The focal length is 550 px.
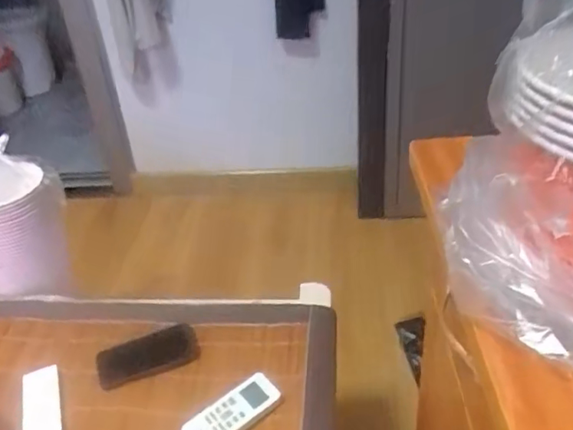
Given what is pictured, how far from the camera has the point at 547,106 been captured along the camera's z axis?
0.963ft

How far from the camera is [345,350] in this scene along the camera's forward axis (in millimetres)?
1336

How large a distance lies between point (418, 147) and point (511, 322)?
1077 millimetres

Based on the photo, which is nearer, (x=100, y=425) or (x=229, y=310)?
(x=100, y=425)

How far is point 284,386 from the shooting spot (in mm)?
756

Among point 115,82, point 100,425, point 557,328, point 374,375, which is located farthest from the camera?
point 115,82

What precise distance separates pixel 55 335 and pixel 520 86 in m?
0.788

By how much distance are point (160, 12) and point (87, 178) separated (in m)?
0.855

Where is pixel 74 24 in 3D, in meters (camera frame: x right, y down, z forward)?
(-0.813, -0.729, 2.061)

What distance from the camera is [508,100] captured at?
34.3 cm

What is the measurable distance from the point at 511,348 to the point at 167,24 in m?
1.588

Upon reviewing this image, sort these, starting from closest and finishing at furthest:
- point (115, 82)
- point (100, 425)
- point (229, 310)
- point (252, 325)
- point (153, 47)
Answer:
point (100, 425)
point (252, 325)
point (229, 310)
point (153, 47)
point (115, 82)

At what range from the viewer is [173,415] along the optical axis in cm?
74.0

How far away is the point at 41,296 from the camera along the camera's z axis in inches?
38.32

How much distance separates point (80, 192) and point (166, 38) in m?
0.913

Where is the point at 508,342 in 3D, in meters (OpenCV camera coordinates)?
(0.141, 0.082, 0.355)

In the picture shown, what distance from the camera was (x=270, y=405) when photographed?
0.710 metres

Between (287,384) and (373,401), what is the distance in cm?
62.7

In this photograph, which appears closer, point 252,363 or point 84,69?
point 252,363

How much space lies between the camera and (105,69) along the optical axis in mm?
2037

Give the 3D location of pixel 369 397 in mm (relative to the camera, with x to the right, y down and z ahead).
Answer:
(197, 435, 1314)

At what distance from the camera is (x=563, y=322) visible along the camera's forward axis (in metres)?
0.342
